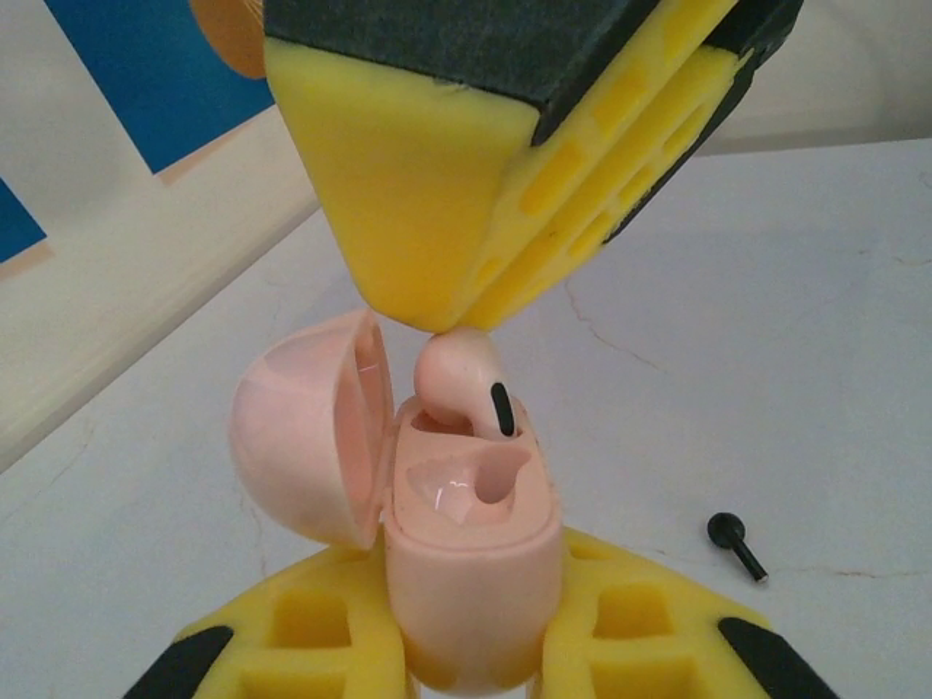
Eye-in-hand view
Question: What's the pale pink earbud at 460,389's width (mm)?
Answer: 12 mm

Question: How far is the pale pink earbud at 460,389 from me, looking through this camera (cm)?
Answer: 8.0 cm

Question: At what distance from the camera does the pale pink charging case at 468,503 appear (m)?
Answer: 0.068 m

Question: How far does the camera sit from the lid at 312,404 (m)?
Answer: 0.060 m

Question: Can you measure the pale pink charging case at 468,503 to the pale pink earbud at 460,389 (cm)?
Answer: 1.8 cm

